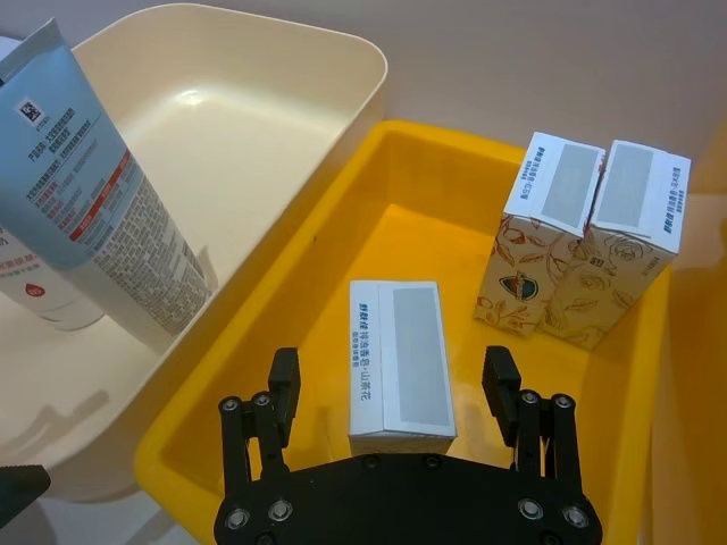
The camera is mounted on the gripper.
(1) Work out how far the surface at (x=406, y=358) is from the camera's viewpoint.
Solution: Estimated at 6.2 in.
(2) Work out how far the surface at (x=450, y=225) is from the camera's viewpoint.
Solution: Estimated at 12.6 in.
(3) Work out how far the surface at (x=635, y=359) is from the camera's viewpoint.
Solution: Estimated at 7.4 in.
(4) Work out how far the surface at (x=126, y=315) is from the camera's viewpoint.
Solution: Estimated at 8.3 in.
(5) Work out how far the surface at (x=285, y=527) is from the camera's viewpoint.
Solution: Estimated at 4.2 in.
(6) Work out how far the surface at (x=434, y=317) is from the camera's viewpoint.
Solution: Estimated at 6.5 in.
